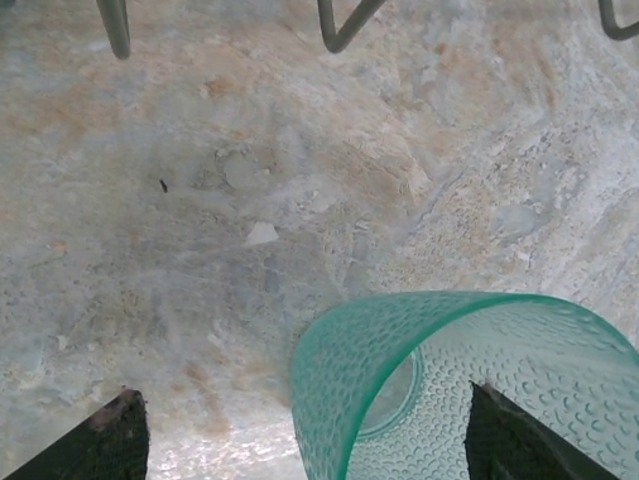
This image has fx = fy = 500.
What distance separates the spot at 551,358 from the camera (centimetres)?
Approximately 12.9 cm.
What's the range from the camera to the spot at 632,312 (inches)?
Roughly 8.9 in from the viewpoint.
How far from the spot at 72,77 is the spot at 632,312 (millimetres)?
Best guess: 249 mm.
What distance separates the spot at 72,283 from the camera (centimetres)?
It's roughly 16.5 cm from the lens.
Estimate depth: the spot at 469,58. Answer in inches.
That's 8.1 in.
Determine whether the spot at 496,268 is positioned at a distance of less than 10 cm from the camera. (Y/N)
N
